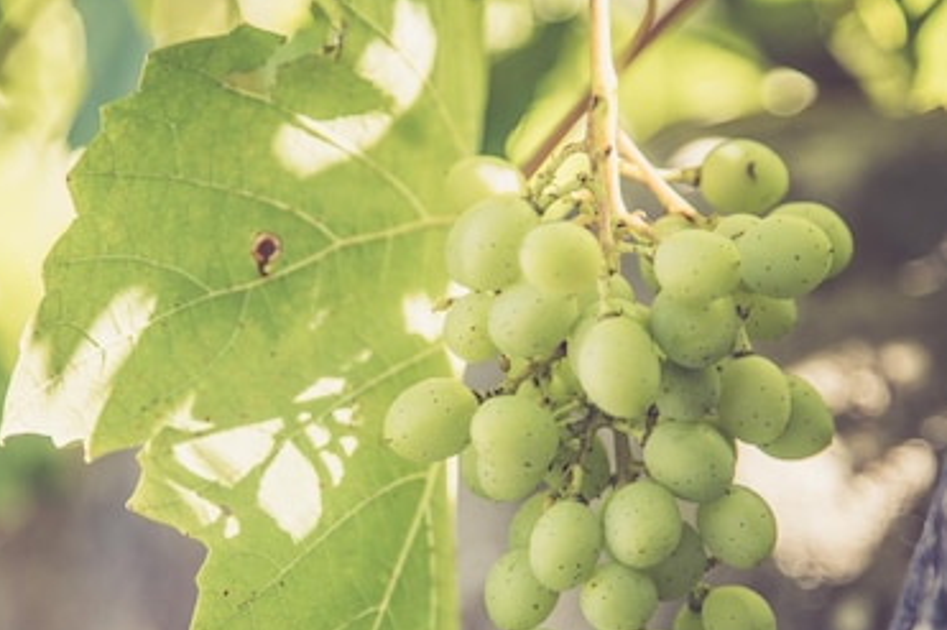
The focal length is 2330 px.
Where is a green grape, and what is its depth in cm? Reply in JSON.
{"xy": [616, 366], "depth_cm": 35.6}
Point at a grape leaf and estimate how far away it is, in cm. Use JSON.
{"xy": [289, 366], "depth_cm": 40.7}
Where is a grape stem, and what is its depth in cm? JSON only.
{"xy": [598, 19], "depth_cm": 41.1}
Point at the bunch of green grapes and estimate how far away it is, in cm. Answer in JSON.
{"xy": [629, 485], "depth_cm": 37.5}
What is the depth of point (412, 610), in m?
0.427
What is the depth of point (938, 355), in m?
0.502
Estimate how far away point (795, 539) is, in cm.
50.5
